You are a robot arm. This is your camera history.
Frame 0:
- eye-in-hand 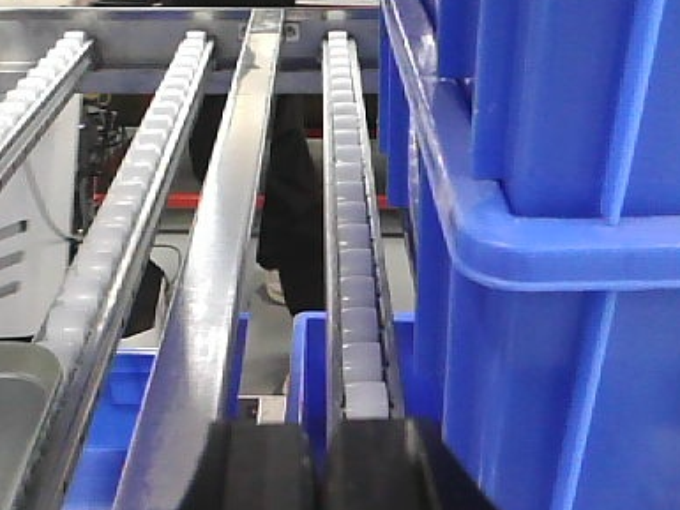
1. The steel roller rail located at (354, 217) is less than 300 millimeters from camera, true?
No.
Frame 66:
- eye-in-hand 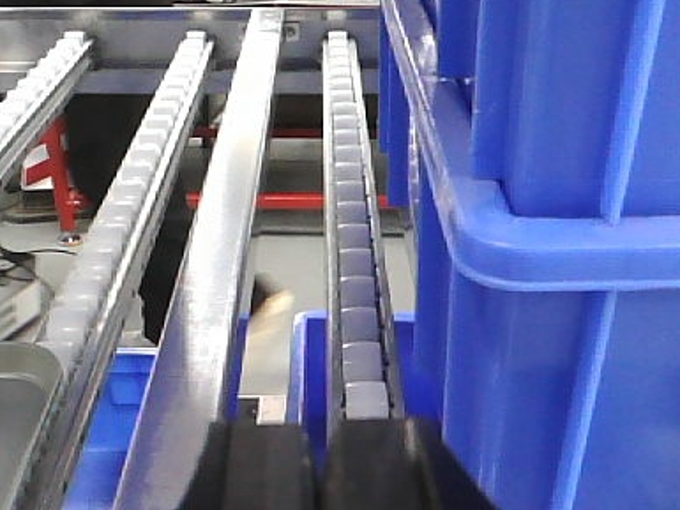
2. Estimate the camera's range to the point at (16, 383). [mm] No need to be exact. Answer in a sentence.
The depth of the point at (16, 383) is 433 millimeters.
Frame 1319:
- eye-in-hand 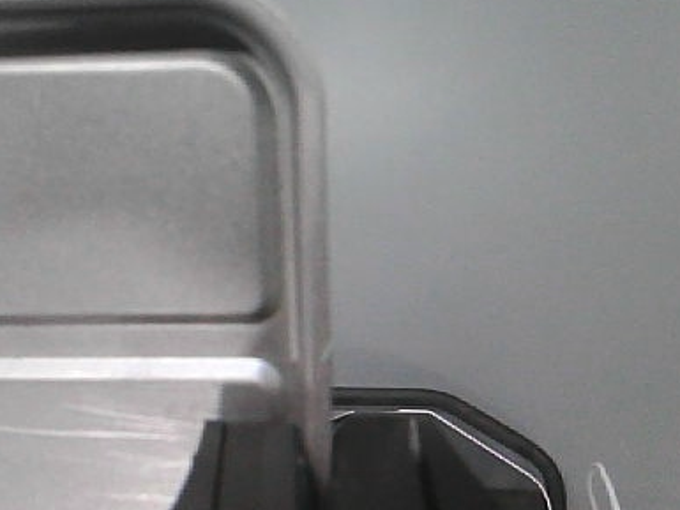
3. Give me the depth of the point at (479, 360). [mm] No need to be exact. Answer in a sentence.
Relative to the camera, the point at (479, 360) sits at a depth of 950 millimeters.
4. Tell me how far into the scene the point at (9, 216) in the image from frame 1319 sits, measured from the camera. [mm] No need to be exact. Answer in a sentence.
The point at (9, 216) in the image from frame 1319 is at a depth of 132 millimeters.
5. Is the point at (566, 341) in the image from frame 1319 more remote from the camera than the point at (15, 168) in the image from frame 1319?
Yes.
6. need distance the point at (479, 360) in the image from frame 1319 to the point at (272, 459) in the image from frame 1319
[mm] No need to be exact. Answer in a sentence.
The point at (272, 459) in the image from frame 1319 lies at a distance from the point at (479, 360) in the image from frame 1319 of about 865 millimeters.
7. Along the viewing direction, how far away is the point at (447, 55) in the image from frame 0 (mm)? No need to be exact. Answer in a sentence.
The distance between the camera and the point at (447, 55) in the image from frame 0 comes out to 371 millimeters.
